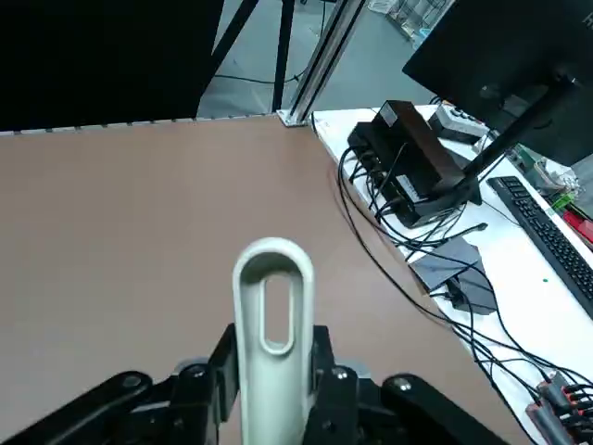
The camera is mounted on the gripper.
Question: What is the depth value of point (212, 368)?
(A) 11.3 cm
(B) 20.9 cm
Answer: (A)

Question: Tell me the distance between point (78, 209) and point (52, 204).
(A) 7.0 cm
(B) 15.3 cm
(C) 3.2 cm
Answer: (C)

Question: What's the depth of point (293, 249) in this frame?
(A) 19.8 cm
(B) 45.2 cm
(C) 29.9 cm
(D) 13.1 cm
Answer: (D)

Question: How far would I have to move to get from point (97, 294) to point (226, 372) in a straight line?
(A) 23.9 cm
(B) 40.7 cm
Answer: (B)

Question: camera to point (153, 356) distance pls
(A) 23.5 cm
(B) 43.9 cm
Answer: (B)

